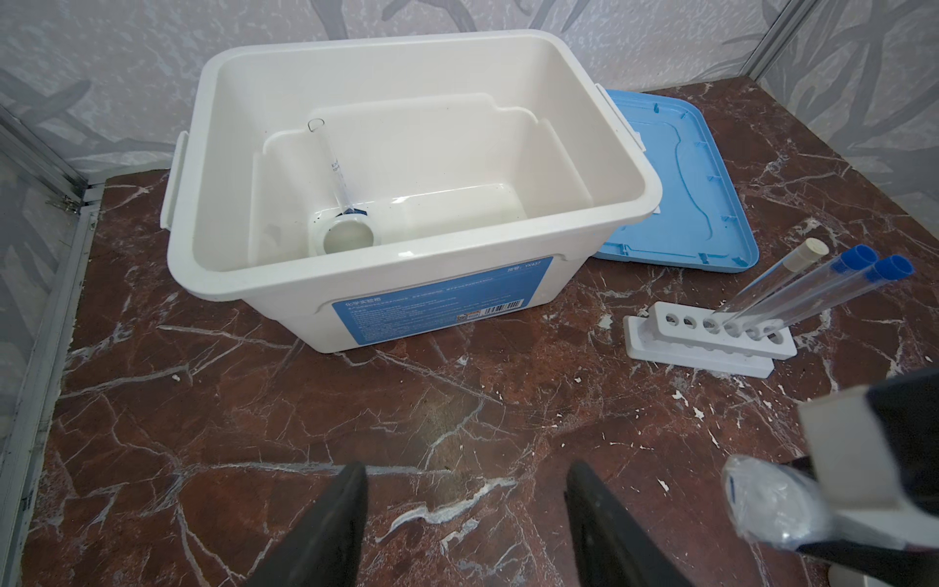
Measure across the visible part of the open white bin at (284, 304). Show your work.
Physical size ≈ 35.5 cm
Edges: (162, 206), (660, 178)
Apparent size = √((660 − 162)² + (206 − 178)²) = 499 px
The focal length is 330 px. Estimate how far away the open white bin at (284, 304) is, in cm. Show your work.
Depth = focal length × physical size / apparent size = 330 × 35.5 / 499 = 23.5 cm
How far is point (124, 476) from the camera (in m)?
0.281
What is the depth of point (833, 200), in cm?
51.3
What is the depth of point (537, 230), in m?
0.215
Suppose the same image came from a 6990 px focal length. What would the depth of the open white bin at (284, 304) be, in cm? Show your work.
Depth = focal length × physical size / apparent size = 6990 × 35.5 / 499 = 497.3 cm
